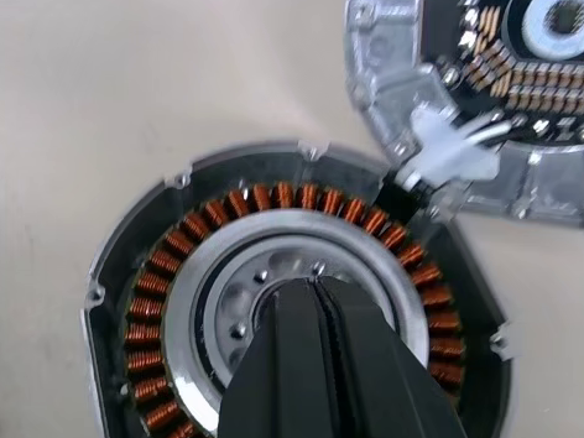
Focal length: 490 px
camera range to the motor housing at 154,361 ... 0.101 m
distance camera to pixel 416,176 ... 0.123 m
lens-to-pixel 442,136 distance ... 0.118 m
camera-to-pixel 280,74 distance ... 0.170 m
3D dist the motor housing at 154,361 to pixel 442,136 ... 0.083 m
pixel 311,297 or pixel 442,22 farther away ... pixel 442,22
